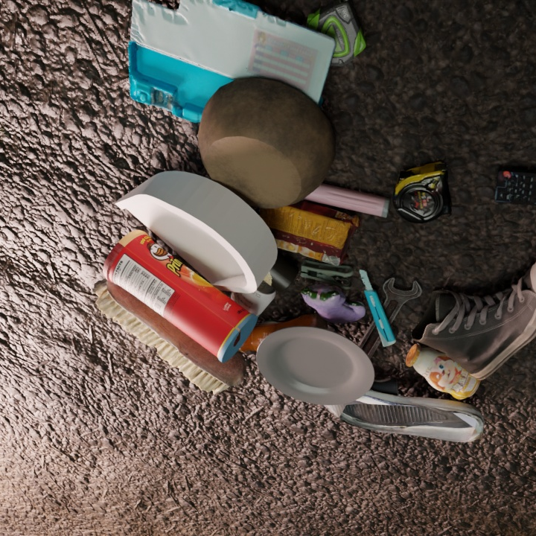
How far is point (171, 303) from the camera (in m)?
0.928
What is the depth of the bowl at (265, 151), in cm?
79.1
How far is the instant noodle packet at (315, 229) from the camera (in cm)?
90.5
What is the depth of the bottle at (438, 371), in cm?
101.6
